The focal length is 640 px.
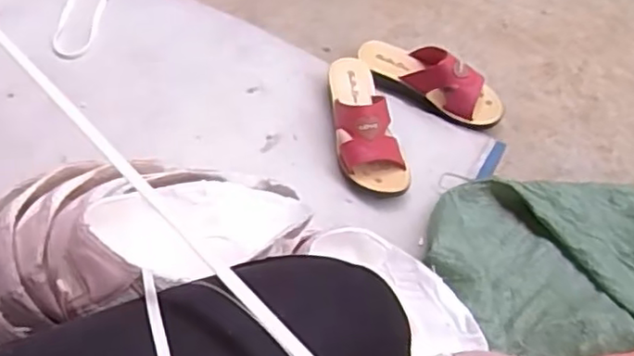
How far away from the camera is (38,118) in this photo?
911mm

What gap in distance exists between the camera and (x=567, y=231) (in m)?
0.834

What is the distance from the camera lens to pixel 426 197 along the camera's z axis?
86.5 cm

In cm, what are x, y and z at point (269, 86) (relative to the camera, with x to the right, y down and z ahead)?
(-7.1, -13.6, 95.0)

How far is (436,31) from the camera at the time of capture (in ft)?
3.374

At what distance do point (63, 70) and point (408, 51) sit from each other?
51.9 cm

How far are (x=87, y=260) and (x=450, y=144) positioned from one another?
60.2cm

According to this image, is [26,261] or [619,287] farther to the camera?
[619,287]

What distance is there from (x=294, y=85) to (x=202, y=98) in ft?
0.447

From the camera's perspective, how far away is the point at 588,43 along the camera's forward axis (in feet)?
3.432

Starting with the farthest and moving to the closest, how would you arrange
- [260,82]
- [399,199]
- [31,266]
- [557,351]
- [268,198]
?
[260,82]
[399,199]
[557,351]
[268,198]
[31,266]

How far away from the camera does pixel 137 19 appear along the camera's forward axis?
1.013m

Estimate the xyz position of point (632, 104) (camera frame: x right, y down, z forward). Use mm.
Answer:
(481, -112, 974)

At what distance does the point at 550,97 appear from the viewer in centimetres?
97.7

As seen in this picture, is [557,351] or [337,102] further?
[337,102]

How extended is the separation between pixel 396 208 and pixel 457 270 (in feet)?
0.425

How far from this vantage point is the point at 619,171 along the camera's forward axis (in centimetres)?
90.6

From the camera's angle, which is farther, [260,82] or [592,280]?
[260,82]

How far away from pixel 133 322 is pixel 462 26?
0.810 meters

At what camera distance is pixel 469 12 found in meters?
1.049

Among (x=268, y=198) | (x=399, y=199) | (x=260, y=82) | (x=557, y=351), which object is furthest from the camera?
(x=260, y=82)

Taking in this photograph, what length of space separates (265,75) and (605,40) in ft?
1.841

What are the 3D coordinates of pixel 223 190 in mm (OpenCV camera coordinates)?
(-86, 12, 589)
